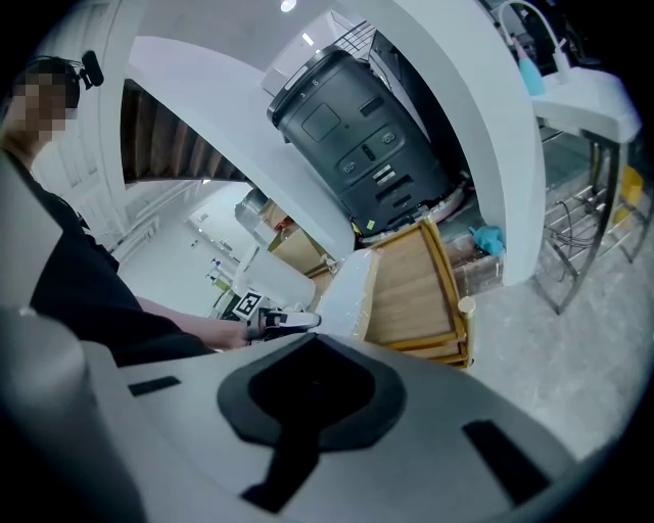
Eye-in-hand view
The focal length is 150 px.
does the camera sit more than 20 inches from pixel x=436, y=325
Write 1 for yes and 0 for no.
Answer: 0
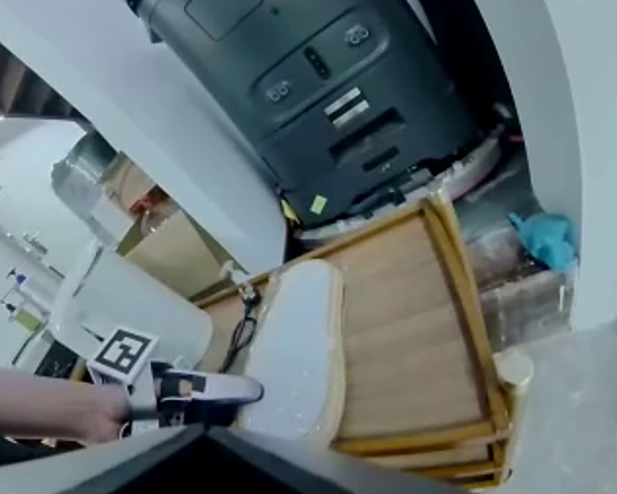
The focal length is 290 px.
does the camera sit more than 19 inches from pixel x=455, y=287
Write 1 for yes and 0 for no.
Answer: 0
